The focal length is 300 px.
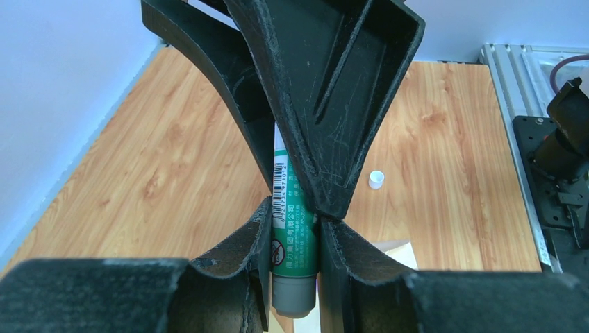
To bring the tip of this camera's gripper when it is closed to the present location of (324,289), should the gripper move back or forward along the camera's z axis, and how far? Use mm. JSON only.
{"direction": "back", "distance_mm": 40}

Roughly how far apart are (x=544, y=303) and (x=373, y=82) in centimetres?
9.8

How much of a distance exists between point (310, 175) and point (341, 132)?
20 mm

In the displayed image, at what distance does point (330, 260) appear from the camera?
91 millimetres

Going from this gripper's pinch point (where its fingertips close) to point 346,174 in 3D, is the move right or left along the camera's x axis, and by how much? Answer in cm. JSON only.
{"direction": "right", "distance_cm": 1.8}

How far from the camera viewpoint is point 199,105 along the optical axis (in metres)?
0.57

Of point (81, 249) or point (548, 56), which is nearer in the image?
point (81, 249)

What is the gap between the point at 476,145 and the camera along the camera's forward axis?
1.575ft

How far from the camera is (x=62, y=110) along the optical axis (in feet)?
1.64

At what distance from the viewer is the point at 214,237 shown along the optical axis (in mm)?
419

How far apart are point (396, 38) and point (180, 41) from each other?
0.311 ft

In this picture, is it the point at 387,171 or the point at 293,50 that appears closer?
the point at 293,50

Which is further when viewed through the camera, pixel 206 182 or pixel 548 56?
pixel 548 56

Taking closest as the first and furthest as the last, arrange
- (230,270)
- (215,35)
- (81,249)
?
(230,270) → (215,35) → (81,249)

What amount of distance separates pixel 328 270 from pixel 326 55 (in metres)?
0.08

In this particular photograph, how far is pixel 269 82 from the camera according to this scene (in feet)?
0.33

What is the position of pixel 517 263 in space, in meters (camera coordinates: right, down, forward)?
(0.274, 0.119, 0.374)

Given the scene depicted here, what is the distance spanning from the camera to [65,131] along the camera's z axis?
1.664 ft

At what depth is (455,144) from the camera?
48.4 cm

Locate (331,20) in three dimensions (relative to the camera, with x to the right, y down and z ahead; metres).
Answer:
(0.012, -0.055, 0.111)

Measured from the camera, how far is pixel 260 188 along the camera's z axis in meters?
0.46

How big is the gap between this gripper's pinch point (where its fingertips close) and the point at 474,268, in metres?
0.33

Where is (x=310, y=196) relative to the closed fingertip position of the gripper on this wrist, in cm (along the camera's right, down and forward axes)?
(0.5, -0.8, -4.4)

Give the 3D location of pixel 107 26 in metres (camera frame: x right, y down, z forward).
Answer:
(-0.371, -0.277, 0.572)

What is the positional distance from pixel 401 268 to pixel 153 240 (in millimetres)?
427

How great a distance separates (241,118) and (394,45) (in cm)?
7.1

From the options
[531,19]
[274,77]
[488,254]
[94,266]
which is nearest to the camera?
[94,266]
